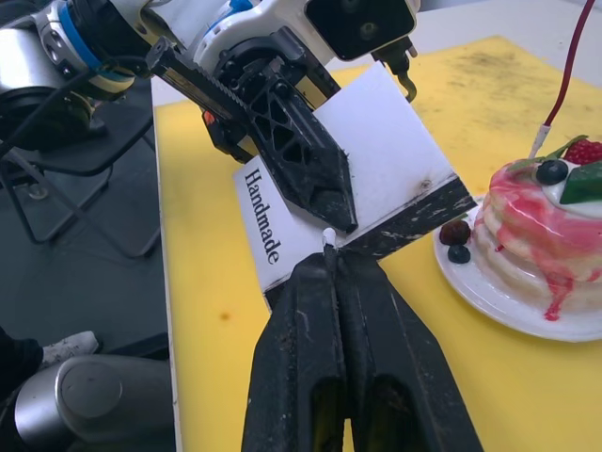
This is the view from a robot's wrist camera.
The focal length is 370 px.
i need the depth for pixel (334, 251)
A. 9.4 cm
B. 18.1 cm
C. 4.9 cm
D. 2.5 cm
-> A
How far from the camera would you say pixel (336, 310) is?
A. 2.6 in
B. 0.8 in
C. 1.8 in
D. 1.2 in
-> A
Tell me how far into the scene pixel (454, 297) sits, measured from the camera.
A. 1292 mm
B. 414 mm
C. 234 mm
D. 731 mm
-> C
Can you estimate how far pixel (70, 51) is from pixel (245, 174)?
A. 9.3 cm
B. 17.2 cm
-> B
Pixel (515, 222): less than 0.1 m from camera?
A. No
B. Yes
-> A
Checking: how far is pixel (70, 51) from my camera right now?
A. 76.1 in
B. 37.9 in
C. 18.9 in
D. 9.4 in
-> D
